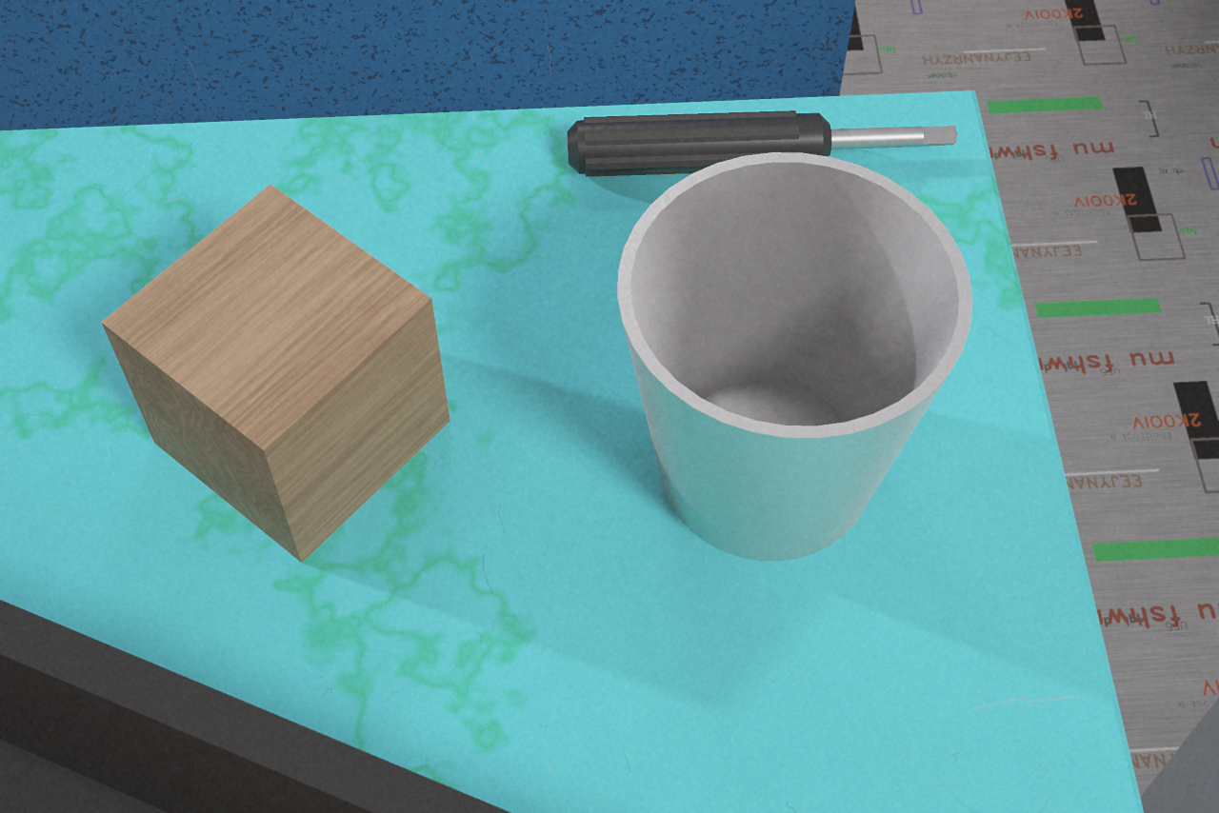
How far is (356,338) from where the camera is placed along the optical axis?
39.8 centimetres

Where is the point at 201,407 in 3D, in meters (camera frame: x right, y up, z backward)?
(-0.096, 0.000, -0.392)

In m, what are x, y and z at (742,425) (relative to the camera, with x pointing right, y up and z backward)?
(0.028, -0.004, -0.356)

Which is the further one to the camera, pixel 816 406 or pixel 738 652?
pixel 816 406

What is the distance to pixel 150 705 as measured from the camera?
32.8cm

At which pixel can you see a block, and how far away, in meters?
[284, 368], 0.393 meters

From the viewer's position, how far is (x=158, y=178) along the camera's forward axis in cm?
49.7

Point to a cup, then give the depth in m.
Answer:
(787, 343), 0.441 m

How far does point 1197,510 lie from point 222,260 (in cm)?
123.4

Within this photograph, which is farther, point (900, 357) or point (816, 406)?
point (816, 406)

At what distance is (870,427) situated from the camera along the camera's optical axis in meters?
0.36

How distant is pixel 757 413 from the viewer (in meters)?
0.45

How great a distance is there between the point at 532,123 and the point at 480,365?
0.09 meters

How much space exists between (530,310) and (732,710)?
0.13 metres

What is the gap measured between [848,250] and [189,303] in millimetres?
160

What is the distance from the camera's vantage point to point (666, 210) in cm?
38.9

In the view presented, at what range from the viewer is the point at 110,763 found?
373mm

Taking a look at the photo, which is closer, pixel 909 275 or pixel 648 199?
pixel 909 275

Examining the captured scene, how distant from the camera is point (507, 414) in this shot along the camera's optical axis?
45.2cm
